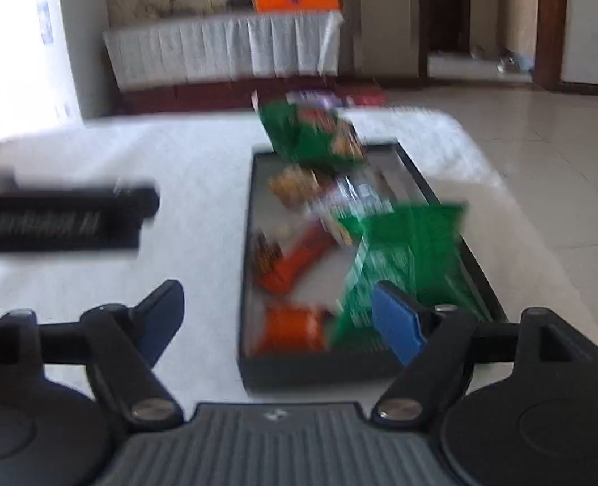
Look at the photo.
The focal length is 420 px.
**Question:** Point to the snack box, then give the depth in cm.
**Answer:** x=245, y=268, 31.5 cm

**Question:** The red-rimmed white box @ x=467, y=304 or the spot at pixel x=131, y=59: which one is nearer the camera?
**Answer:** I don't see any red-rimmed white box in this image.

